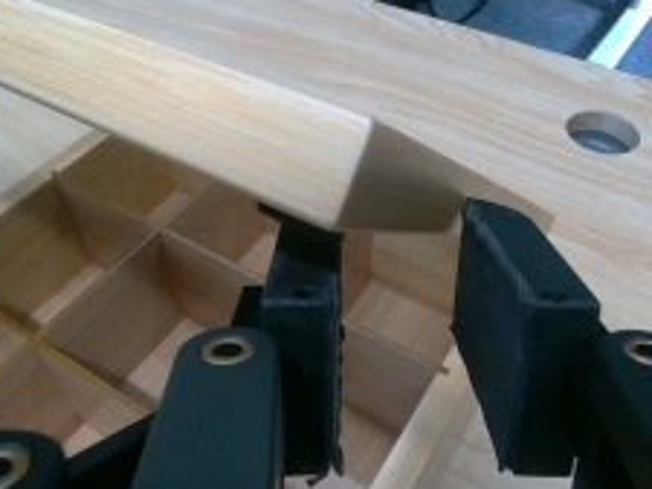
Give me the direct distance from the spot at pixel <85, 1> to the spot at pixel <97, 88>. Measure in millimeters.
approx 572 mm

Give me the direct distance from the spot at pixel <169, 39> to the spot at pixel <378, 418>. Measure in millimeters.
approx 391 mm

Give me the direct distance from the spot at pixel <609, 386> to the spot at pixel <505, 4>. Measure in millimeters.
approx 1937 mm

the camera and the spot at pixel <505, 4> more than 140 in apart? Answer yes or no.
No.

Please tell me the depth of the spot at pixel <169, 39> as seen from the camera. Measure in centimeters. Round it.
The camera is 54 cm from the spot at pixel <169, 39>.

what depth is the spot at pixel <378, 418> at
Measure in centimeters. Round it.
It's 28 cm away.

